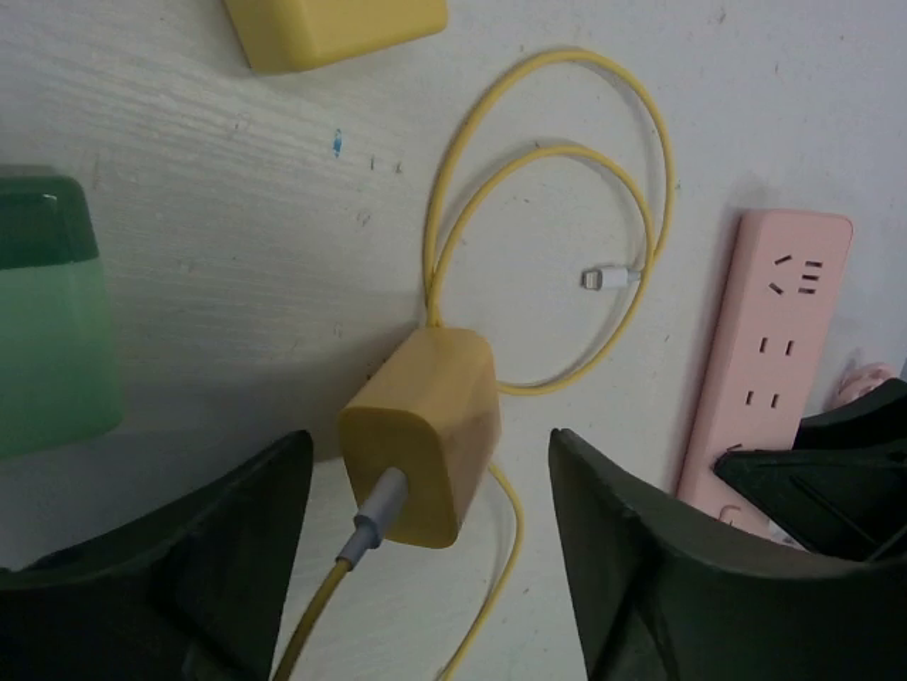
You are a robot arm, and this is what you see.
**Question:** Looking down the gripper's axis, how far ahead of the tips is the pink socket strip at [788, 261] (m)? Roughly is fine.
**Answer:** 0.12

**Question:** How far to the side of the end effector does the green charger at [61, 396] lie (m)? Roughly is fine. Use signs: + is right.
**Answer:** -0.06

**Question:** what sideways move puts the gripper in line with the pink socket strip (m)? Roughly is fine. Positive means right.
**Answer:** 0.16

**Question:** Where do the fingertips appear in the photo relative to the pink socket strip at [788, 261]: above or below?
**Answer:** below

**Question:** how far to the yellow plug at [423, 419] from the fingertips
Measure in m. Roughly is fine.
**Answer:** 0.03

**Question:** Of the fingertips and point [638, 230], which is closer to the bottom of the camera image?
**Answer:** the fingertips

